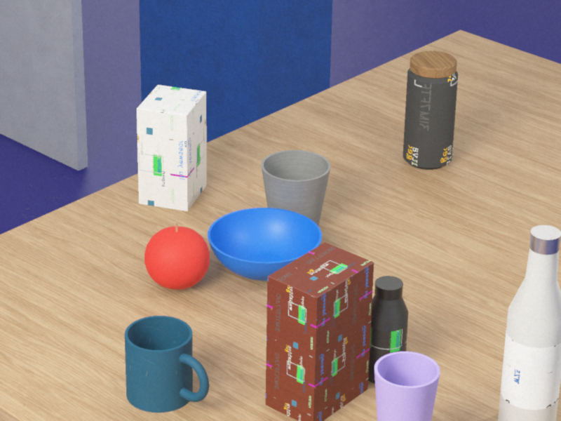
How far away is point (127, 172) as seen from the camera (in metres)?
4.223

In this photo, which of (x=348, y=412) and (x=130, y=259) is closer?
(x=348, y=412)

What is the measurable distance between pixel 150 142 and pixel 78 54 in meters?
1.928

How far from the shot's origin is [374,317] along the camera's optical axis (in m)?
1.863

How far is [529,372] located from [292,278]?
258 mm

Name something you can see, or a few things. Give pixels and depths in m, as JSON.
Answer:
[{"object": "box", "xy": [318, 332], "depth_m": 1.772}]

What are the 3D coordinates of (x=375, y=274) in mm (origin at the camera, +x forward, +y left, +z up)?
(2106, -115, -77)

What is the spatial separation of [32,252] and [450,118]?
0.587m

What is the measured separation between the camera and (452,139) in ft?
7.709

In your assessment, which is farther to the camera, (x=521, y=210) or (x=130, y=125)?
(x=130, y=125)

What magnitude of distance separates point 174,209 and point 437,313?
401 mm

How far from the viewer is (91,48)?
16.057 feet

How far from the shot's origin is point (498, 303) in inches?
80.79

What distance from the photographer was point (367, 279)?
181.4 cm

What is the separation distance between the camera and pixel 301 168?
87.05 inches

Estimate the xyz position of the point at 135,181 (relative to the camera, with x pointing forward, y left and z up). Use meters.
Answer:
(2.310, 0.191, 0.038)

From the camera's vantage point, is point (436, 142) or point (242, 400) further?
point (436, 142)

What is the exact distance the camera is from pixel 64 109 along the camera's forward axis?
164.29 inches
